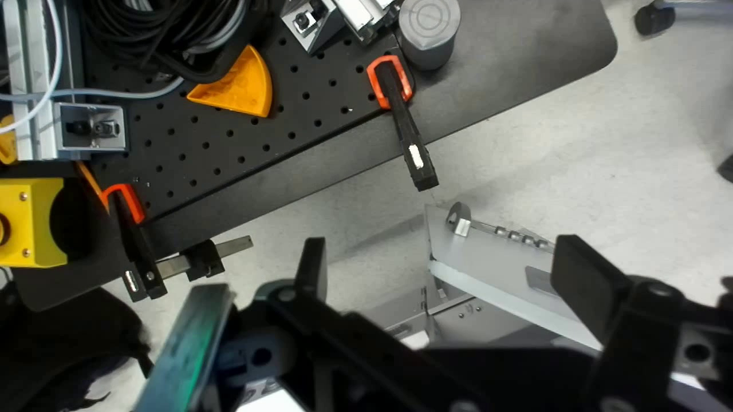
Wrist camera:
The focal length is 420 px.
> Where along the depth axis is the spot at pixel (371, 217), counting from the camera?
42.7 inches
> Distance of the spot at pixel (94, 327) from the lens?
41.6 inches
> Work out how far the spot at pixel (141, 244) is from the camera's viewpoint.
14.6 inches
